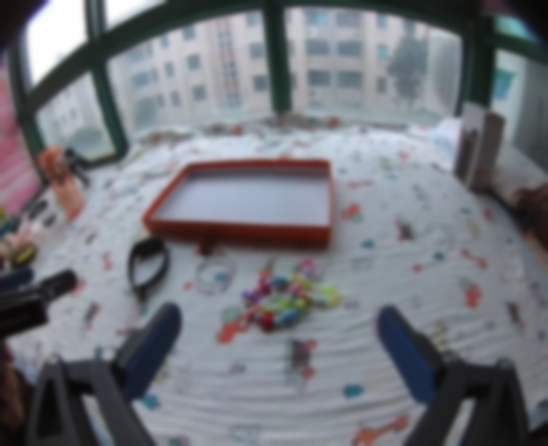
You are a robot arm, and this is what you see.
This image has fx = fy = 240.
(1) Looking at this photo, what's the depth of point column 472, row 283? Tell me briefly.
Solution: Maybe 21.8 cm.
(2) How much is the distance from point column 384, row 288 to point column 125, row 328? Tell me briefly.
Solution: roughly 31.7 cm
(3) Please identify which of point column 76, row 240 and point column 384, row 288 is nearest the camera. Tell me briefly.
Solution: Point column 384, row 288.
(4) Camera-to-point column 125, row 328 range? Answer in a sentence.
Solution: The depth is 22.7 cm.
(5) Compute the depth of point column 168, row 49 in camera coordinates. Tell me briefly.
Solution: Somewhere near 52.6 cm.
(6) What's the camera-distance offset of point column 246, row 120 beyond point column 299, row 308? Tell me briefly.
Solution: Around 42.0 cm, I think.
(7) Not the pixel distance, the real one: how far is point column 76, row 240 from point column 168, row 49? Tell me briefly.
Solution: About 59.8 cm, straight-line.
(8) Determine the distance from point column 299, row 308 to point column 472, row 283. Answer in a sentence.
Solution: It comes to 23.5 cm.
